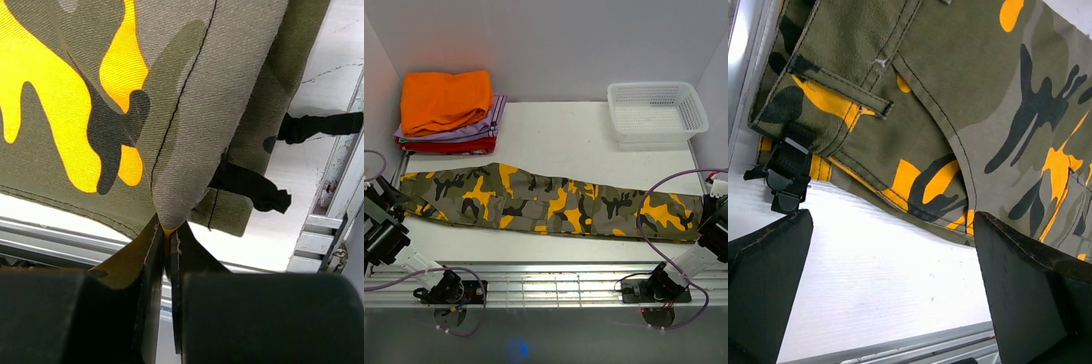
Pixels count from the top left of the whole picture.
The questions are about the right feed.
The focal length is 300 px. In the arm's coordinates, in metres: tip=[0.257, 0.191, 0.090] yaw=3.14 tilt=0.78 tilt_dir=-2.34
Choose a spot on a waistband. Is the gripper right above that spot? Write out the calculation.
Waistband: at (839, 99)
Going straight down, the gripper lands at: (843, 184)
Offset right in the image ≈ -0.006 m
Offset up in the image ≈ 0.056 m
Image right, in the arm's axes = (cos(yaw), sin(yaw)) = (cos(3.14), sin(3.14)) = (-1.000, 0.002)
Image up, in the arm's axes = (-sin(yaw), cos(yaw)) = (-0.002, -1.000)
Move = offset right * image right + offset up * image up = -0.006 * (-1.000, 0.002) + 0.056 * (-0.002, -1.000) = (0.006, -0.056) m
Goal = tip + move = (0.257, 0.191) + (0.006, -0.056) = (0.263, 0.135) m
Length of the move = sqrt(0.006^2 + (-0.056)^2) = 0.056 m
Lined up (within 0.02 m)? 0.056 >= 0.02, so no
